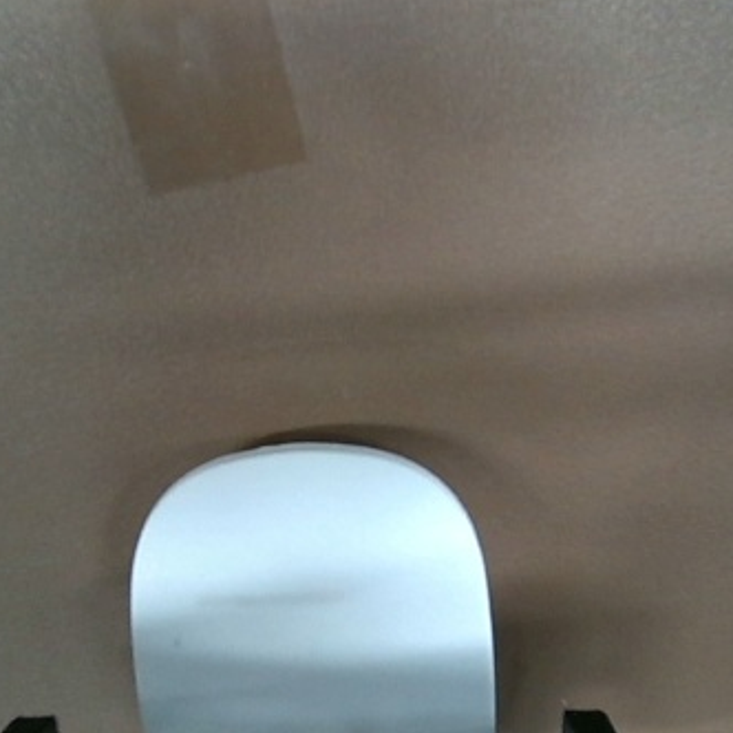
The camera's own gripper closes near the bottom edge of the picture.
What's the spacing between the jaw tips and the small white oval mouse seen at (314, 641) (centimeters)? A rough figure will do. 4 cm
